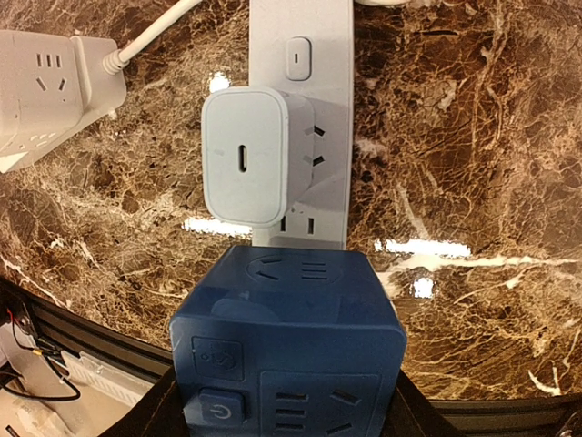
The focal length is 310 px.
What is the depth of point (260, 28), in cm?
11.4
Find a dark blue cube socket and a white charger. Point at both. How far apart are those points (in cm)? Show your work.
Dark blue cube socket: at (289, 337), depth ≈ 6.9 cm
White charger: at (257, 127), depth ≈ 8.5 cm
Difference in the image plane ≈ 5.4 cm
Depth difference = 8.5 - 6.9 = 1.6 cm
Distance = √(difference in the image plane² + depth difference²) = √(5.4² + 1.6²) = 5.6 cm
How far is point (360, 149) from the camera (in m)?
0.146
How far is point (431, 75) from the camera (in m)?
0.124
